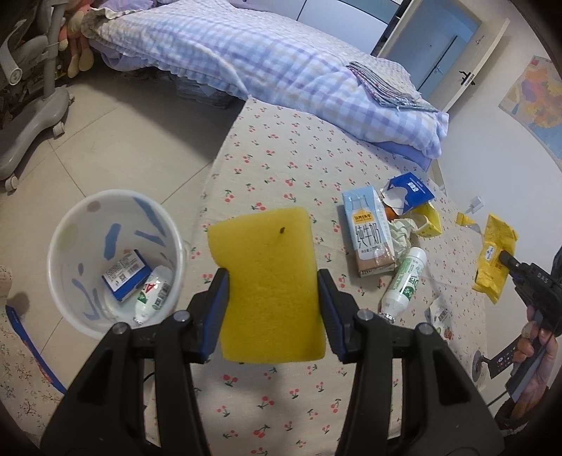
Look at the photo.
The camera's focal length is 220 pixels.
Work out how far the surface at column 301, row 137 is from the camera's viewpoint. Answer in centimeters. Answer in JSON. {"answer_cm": 37.6}
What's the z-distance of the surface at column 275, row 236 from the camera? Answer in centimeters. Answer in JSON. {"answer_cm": 11.6}
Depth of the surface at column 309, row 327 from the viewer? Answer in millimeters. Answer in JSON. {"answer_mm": 101}
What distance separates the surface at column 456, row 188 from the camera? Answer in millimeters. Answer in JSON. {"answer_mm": 1106}
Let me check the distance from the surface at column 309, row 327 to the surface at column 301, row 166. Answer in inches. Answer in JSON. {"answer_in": 10.8}
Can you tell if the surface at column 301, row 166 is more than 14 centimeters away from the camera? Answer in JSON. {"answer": true}
